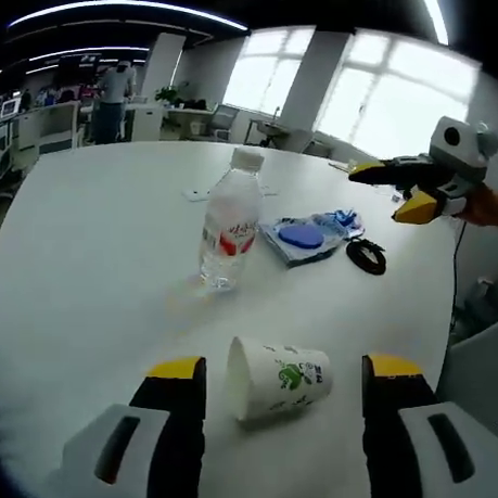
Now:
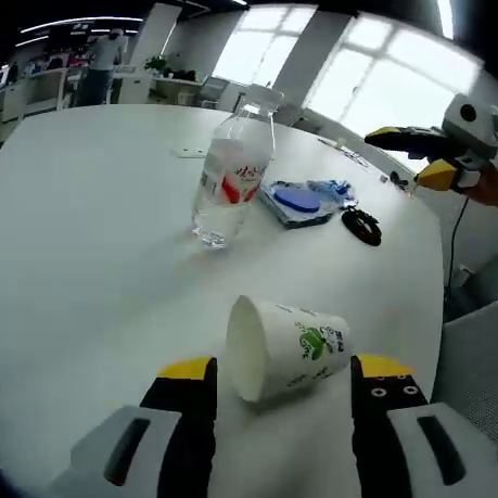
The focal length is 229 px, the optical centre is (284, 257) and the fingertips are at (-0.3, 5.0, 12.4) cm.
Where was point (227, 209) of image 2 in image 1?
[226, 260]
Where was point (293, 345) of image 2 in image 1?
[273, 378]
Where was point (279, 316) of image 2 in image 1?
[262, 354]
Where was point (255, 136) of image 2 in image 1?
[246, 195]
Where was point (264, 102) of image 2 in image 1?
[247, 166]
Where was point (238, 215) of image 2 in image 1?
[237, 264]
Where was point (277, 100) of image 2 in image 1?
[258, 162]
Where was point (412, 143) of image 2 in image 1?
[398, 175]
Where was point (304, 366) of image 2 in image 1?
[283, 394]
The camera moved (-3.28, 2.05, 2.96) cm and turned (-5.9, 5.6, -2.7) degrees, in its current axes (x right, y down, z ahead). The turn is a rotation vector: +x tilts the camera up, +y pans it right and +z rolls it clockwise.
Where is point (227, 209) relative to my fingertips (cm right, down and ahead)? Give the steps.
Match in image 1: (226, 260)
Lens distortion: small
Corrected for the turn = (226, 260) rotated by (5.9, -5.6, 2.7) degrees = (202, 233)
Disparity in x = 202 - 227 = -25 px
Pixels from centre = 202 - 284 = -82 px
Depth = (focal length * move right - pixels from centre * move ahead) / disparity = (229 * (-3.28) - (-82) * 2.96) / (-25) = (-751.12 - (-242.72)) / (-25) = -508.4 / (-25) = 20.3 cm
Right of the camera ~ -5.3 cm
Down from the camera ~ -4.4 cm
From the fingertips = (right, down, depth) - fingertips = (-5.3, -4.4, 20.3) - (-0.3, 5.0, 12.4) = (-5.0, -9.4, 7.9) cm
Between the fingers? no
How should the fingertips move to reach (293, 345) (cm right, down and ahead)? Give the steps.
Match in image 1: (273, 378)
Lens distortion: large, but it has little effect on this depth
Corrected for the turn = (273, 378) rotated by (5.9, -5.6, 2.7) degrees = (246, 349)
Disparity in x = 246 - 293 = -47 px
Pixels from centre = 246 - 284 = -38 px
Depth = (focal length * move right - pixels from centre * move ahead) / disparity = (229 * (-3.28) - (-38) * 2.96) / (-47) = (-751.12 - (-112.48)) / (-47) = -638.64 / (-47) = 13.6 cm
Right of the camera ~ 0.6 cm
Down from the camera ~ 5.5 cm
From the fingertips = (right, down, depth) - fingertips = (0.6, 5.5, 13.6) - (-0.3, 5.0, 12.4) = (0.9, 0.5, 1.2) cm
Between the fingers? maybe
